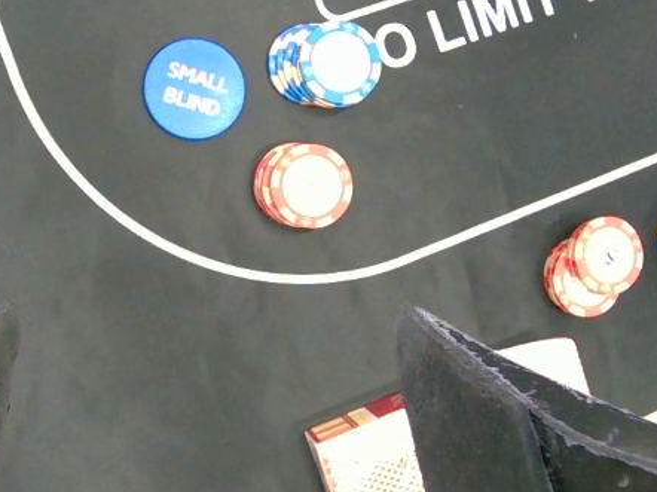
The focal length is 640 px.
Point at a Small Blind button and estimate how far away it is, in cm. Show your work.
Position in the image: (195, 88)
Edge pixels: (143, 89), (246, 89)
Size in the image = 246 - 143 = 103 px
Physical size ≈ 4.9 cm
Distance = focal length · physical size / size in the image = 640 · 4.9 / 103 = 30.4 cm
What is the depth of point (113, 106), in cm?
30.3
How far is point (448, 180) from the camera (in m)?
0.329
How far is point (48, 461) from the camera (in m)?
0.295
